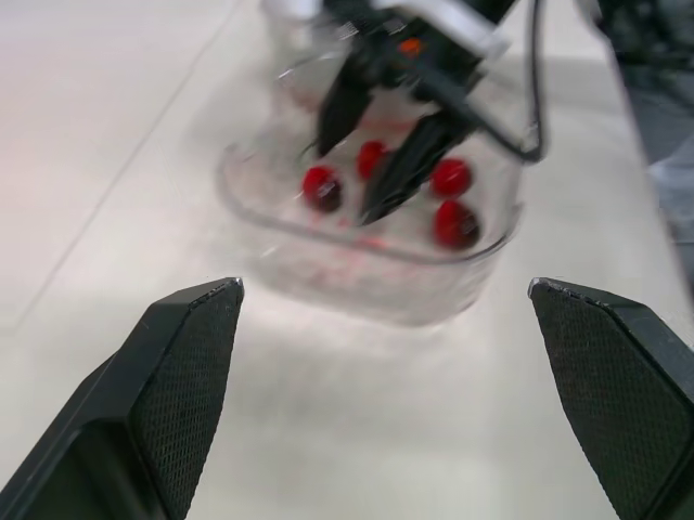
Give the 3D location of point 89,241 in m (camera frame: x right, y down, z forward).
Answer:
(-0.176, -0.012, 0.284)

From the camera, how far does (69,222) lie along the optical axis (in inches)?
11.61

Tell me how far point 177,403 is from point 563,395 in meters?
0.075

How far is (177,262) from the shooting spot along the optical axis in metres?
0.271

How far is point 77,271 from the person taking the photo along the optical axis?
27.0 centimetres

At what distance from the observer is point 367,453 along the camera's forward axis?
0.201 meters

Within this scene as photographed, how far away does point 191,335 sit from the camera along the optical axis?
7.2 cm

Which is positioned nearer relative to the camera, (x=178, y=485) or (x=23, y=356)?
(x=178, y=485)

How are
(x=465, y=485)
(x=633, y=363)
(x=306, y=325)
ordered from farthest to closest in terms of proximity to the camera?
1. (x=306, y=325)
2. (x=465, y=485)
3. (x=633, y=363)

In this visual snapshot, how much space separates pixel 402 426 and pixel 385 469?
0.072 feet

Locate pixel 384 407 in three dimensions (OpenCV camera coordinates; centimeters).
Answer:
(1.7, 7.5, 21.4)

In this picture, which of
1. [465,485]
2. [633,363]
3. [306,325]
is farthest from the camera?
[306,325]

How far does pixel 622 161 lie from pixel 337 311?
0.245 m

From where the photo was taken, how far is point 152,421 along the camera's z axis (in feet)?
0.194

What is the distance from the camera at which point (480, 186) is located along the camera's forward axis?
295 mm

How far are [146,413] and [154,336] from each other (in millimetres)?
13

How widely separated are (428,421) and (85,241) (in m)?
0.248

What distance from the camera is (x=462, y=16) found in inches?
7.21

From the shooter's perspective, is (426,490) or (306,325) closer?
(426,490)

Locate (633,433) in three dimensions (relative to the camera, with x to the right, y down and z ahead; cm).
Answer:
(4.4, 2.7, 6.6)

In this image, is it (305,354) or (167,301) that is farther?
(305,354)

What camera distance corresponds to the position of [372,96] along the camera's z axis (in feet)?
0.894

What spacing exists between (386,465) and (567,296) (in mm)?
146
